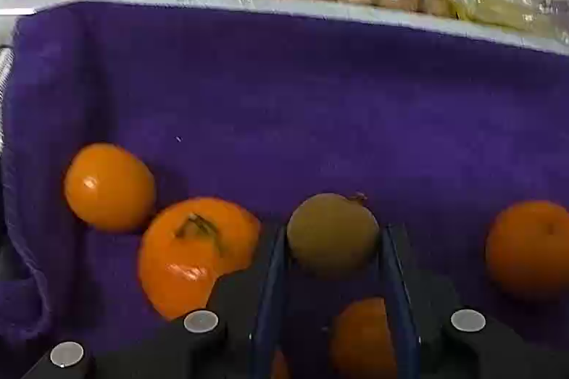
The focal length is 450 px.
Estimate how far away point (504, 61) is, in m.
0.258
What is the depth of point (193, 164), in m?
0.184
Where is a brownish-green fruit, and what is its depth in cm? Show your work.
Pixel: (333, 233)
Endpoints: (286, 233), (379, 233)
Size in pixels = 379 - 286 = 93 px
Actual size ≈ 2.4 cm
Distance = focal length × actual size / size in pixels = 450 × 2.4 / 93 = 11.6 cm
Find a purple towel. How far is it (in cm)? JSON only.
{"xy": [340, 99], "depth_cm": 23.1}
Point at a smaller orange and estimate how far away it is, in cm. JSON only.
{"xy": [362, 342], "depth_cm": 11.7}
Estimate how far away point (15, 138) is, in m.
0.133
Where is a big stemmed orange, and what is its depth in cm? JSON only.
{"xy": [195, 251], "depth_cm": 11.7}
